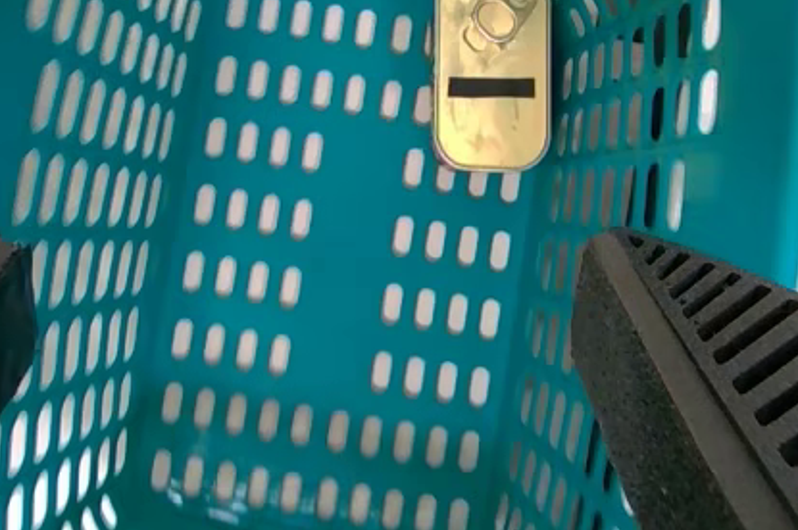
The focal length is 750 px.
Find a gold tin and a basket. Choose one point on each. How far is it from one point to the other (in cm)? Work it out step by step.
Gold tin: pixel (495, 22), depth ≈ 34.8 cm
Basket: pixel (299, 431), depth ≈ 35.9 cm
Difference in the image plane ≈ 21.4 cm
Depth difference = 35.9 − 34.8 = 1.1 cm
Straight-line distance = √(difference in the image plane² + depth difference²) = √(21.4² + 1.1²) = 21.4 cm
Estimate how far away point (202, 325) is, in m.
0.360
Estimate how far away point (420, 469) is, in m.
0.357
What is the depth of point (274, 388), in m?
0.360
